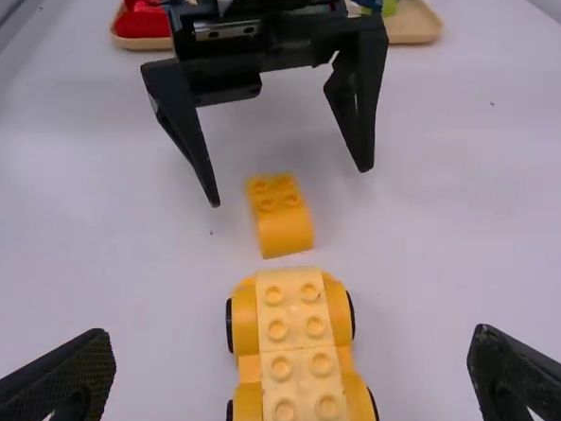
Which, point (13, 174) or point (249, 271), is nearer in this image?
point (249, 271)

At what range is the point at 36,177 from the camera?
0.885 ft

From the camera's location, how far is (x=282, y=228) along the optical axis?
0.720 ft

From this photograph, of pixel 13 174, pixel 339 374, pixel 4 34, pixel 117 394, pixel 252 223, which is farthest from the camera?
pixel 4 34

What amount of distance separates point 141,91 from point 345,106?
204 millimetres

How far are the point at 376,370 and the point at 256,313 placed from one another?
71mm

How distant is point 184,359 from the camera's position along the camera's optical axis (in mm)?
186

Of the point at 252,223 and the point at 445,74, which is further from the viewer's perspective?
the point at 445,74

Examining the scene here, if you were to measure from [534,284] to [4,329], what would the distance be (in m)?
0.297

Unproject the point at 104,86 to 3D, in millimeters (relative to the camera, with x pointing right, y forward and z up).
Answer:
(-166, 351, 117)

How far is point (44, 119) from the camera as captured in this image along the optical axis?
315mm

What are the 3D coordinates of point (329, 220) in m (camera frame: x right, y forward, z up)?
(0.033, 0.246, -0.007)

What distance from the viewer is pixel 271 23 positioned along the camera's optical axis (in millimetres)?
197

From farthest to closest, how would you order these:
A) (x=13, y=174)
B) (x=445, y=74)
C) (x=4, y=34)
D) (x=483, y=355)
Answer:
(x=4, y=34)
(x=445, y=74)
(x=13, y=174)
(x=483, y=355)

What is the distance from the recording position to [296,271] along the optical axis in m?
0.178

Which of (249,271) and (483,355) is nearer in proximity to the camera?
(483,355)

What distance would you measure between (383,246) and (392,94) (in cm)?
18.1

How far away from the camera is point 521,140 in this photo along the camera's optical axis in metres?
0.307

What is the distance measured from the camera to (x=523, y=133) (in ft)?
1.028

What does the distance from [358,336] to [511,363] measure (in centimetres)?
12.4

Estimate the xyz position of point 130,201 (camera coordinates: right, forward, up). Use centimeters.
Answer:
(-10.3, 25.5, 0.6)

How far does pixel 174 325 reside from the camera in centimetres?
19.8

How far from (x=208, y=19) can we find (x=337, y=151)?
0.140 m
